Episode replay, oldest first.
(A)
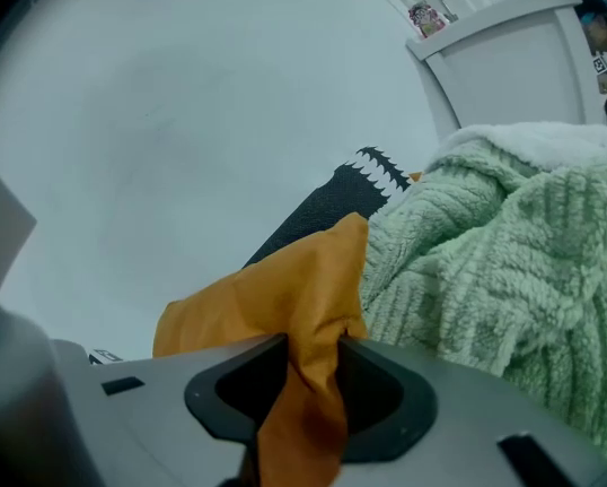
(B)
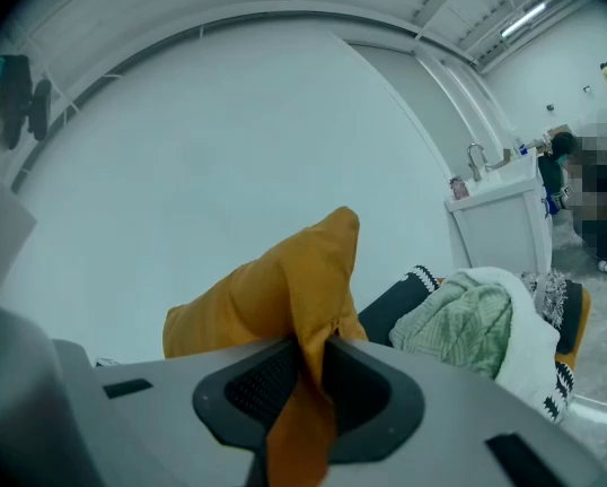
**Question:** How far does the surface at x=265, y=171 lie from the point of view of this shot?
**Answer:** 65.3 cm

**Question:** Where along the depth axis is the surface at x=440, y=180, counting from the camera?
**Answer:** 82.6 cm

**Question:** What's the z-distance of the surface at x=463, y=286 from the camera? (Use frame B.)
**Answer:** 42.6 cm

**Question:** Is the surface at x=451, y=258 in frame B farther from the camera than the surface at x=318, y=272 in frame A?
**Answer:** yes

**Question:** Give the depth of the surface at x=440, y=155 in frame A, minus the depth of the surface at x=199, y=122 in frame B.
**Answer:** -48.1 cm

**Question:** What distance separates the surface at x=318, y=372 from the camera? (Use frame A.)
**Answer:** 8.4 cm

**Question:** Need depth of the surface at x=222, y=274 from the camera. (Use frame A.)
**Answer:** 33.1 cm

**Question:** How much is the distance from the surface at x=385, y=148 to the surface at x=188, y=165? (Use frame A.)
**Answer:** 42.3 cm

